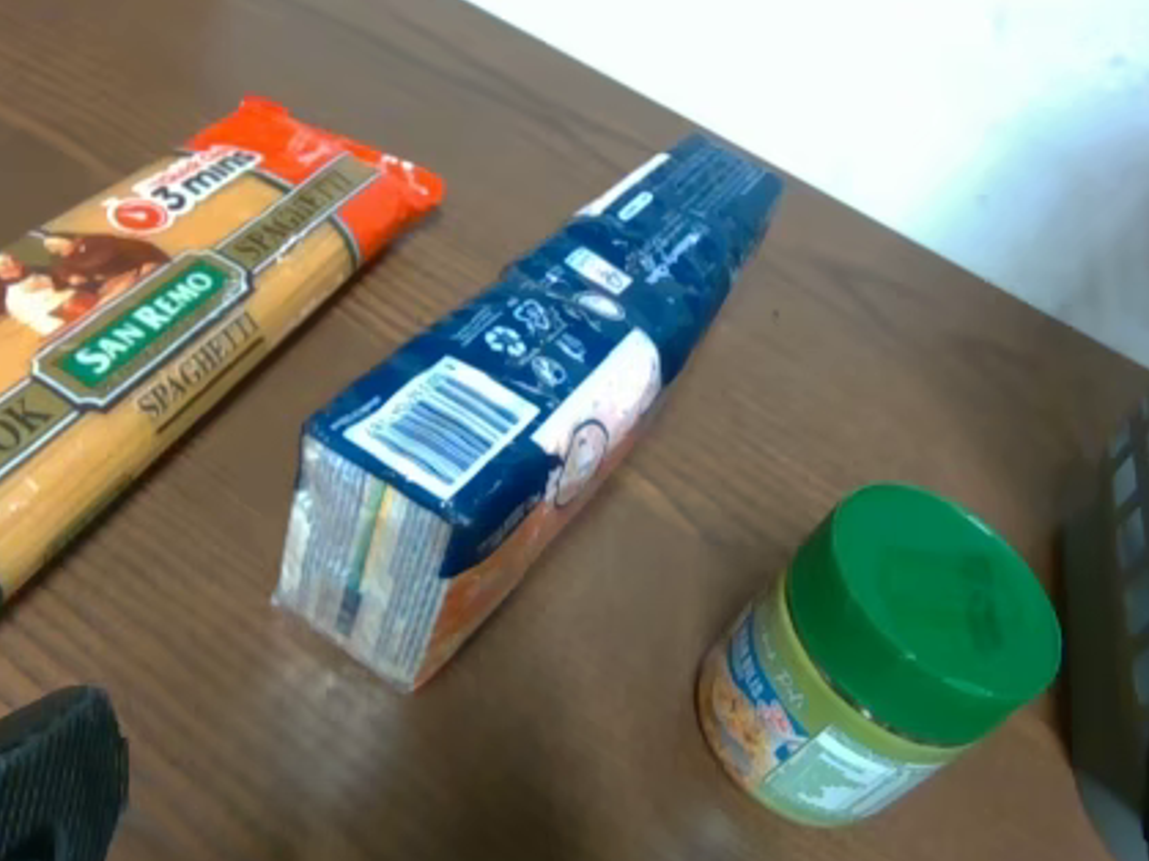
So how long's the jar in cm? Answer in JSON. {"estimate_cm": 10}
Next, the distance between the jar at (889, 659) and the blue box at (516, 412). Report lengths in cm. Answer in JSON. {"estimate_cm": 11}
